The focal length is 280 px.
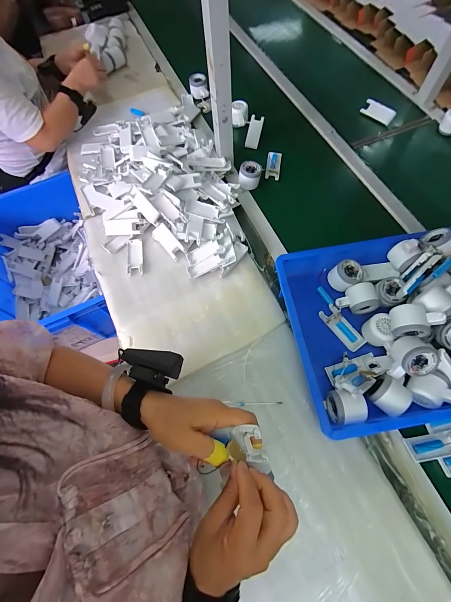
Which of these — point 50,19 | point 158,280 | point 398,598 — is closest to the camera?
point 398,598

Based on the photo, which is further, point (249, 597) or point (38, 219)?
point (38, 219)

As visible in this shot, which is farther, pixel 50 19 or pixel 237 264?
pixel 50 19

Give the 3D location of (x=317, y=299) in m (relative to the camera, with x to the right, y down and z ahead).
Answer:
(0.204, -0.003, 0.611)

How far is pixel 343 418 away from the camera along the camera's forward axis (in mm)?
482

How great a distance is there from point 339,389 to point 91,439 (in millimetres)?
416

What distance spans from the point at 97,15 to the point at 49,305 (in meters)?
1.250

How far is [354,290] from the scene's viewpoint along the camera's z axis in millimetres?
587

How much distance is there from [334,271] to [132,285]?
0.467 metres

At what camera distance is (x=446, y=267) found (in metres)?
0.537

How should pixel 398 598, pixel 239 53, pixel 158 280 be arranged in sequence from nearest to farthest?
pixel 398 598 < pixel 158 280 < pixel 239 53

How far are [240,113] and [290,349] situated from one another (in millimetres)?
731

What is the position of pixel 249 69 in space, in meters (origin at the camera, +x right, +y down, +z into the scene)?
(0.078, -0.763, 0.914)

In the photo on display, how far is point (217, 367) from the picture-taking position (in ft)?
1.900

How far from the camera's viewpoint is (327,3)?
3.839 feet

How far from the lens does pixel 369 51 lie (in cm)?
104.6

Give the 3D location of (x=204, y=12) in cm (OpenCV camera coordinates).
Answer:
(-3.9, -54.1, 52.1)

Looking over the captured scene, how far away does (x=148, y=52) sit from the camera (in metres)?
1.076

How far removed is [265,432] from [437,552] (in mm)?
312

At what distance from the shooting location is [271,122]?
0.859 m

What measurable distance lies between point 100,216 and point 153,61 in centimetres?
75.1

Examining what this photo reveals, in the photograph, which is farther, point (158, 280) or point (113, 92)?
point (113, 92)

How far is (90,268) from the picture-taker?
92.8 cm
